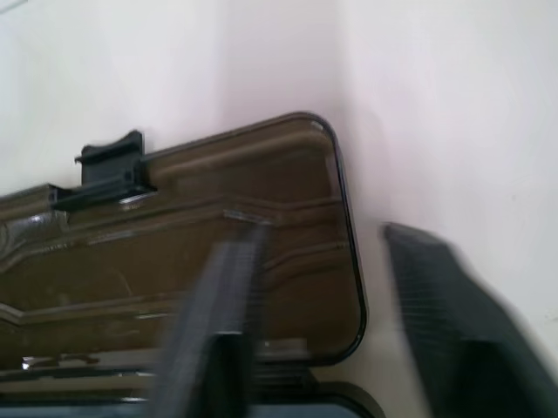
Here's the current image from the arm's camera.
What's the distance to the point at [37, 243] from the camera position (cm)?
13.3 cm
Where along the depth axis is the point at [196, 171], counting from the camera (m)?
0.115 m
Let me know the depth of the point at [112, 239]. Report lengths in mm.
122 mm
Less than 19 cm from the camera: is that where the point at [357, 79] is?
yes
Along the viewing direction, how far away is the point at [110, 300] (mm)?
118 mm
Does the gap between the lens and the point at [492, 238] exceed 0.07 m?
yes
